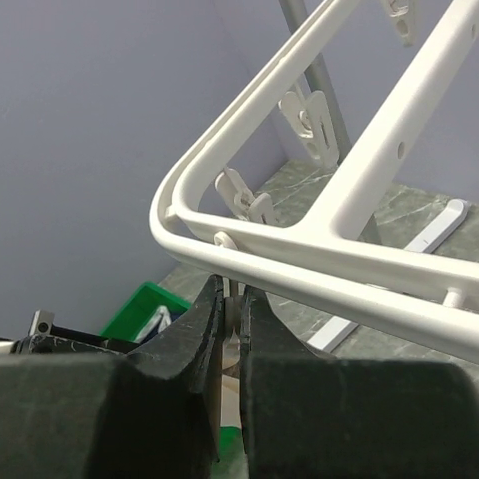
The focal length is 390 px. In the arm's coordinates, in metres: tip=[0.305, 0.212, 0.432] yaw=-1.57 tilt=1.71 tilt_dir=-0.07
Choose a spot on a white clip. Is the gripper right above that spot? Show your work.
White clip: at (308, 118)
Going straight down, the gripper lands at: (236, 285)
Offset right in the picture ≈ 0.042 m
Offset up in the picture ≈ 0.088 m
Picture right, in the arm's axes = (cos(yaw), sin(yaw)) = (cos(-1.57), sin(-1.57)) = (0.001, -1.000)
Picture up, in the arm's axes = (-sin(yaw), cos(yaw)) = (1.000, 0.001)
Move = offset right * picture right + offset up * picture up = 0.042 * (0.001, -1.000) + 0.088 * (1.000, 0.001) = (0.088, -0.042) m
Goal = tip + move = (0.305, 0.212) + (0.088, -0.042) = (0.393, 0.170) m
Length of the move = sqrt(0.088^2 + (-0.042)^2) = 0.098 m
Lined up (within 0.02 m)? 0.098 >= 0.02, so no
